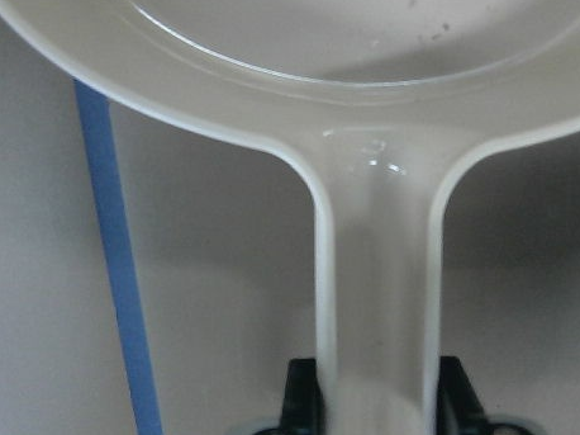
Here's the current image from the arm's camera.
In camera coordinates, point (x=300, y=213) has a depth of 20.8 centimeters.
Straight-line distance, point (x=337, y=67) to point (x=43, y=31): 8.5 centimeters.
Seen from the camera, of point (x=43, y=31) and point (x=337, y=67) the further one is point (x=337, y=67).
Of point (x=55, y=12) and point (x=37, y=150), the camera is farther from point (x=37, y=150).
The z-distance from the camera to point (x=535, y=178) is 20.1 centimeters.
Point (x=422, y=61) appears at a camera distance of 18.8 centimeters.
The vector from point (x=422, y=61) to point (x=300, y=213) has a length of 6.5 centimeters.
